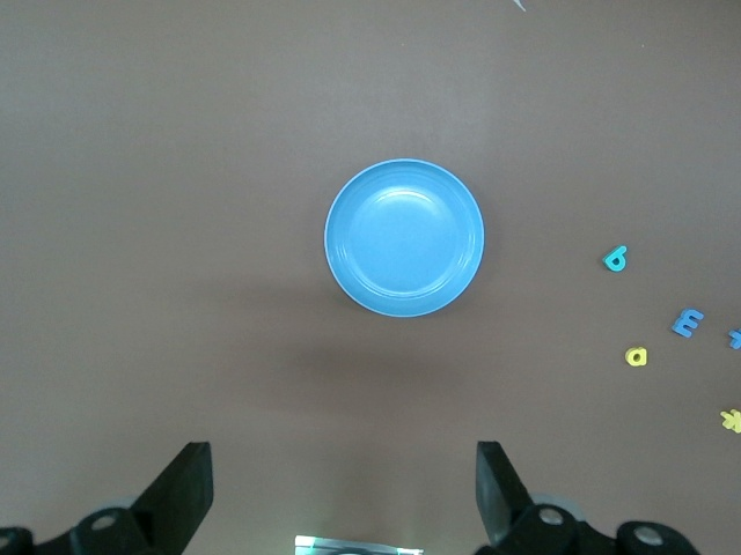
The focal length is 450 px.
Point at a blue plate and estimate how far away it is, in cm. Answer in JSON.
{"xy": [405, 224], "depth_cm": 56.9}
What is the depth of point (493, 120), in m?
0.55
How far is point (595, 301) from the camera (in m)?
0.59
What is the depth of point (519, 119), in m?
0.55
